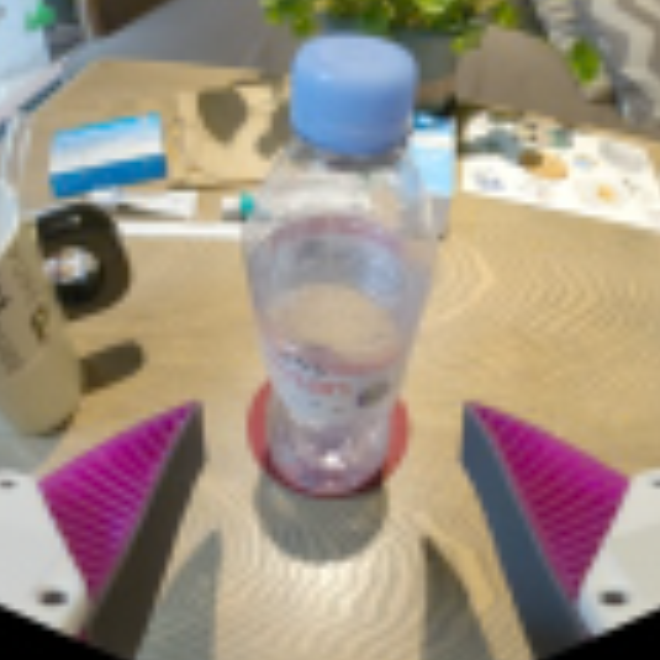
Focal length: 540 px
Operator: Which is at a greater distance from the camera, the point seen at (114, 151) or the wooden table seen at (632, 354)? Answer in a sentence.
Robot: The point seen at (114, 151) is farther.
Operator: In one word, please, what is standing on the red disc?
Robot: Bottle
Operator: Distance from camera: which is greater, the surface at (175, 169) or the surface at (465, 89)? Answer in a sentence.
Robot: The more distant is the surface at (465, 89).
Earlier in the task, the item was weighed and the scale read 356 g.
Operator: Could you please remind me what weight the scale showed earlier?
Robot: 356 g
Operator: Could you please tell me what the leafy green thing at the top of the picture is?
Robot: A plant
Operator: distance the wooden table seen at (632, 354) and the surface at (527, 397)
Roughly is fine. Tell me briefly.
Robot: Estimated: 0.09 meters.
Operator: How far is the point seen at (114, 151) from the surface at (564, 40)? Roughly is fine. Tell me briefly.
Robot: Straight line: 1.13 meters.
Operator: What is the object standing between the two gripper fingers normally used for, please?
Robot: Holding drinks
